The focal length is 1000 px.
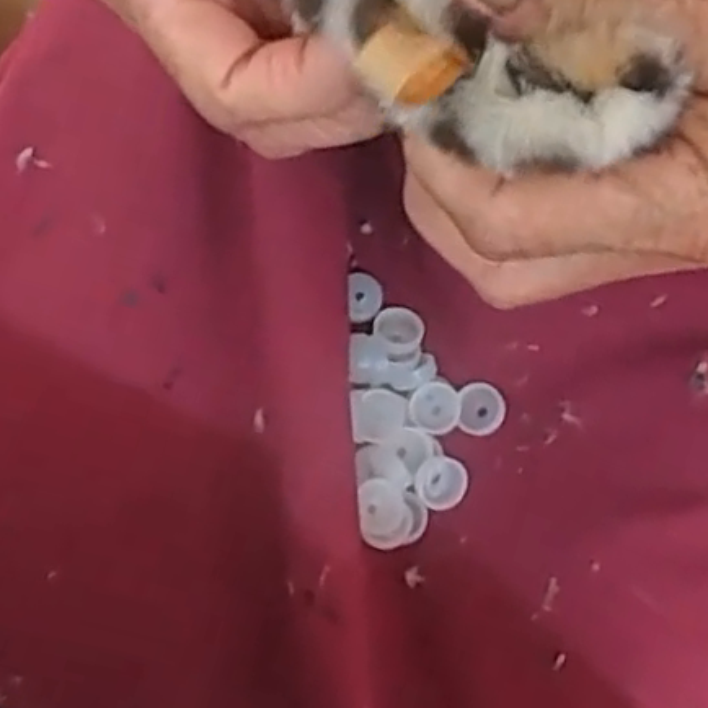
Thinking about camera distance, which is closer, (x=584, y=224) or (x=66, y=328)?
(x=584, y=224)

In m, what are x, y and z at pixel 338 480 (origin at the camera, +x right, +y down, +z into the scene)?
(-0.004, 0.036, 0.285)

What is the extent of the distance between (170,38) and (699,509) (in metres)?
0.195

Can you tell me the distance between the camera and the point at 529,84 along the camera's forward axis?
0.190 meters

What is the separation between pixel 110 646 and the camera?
295mm

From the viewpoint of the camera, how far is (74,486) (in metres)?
0.299

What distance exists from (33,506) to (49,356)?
4.4 cm

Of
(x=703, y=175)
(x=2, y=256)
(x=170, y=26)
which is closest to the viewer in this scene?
(x=703, y=175)

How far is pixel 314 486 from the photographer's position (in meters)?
0.282

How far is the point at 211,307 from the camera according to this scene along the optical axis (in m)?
0.312

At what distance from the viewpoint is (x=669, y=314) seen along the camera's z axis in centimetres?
28.7

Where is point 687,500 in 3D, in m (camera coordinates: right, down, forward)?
(0.098, 0.043, 0.292)

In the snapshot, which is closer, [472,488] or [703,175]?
[703,175]

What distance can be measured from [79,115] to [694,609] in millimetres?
240

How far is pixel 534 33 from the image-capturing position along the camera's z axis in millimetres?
206

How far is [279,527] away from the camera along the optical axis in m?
0.303

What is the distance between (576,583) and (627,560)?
1.6cm

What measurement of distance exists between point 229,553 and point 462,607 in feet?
0.238

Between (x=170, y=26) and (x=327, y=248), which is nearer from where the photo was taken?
(x=170, y=26)

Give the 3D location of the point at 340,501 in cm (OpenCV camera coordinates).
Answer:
(-0.4, 4.2, 28.3)

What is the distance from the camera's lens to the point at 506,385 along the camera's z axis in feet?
1.055

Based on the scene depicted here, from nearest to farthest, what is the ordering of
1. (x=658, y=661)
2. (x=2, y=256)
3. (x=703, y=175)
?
(x=703, y=175) < (x=658, y=661) < (x=2, y=256)

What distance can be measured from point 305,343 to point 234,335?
33mm
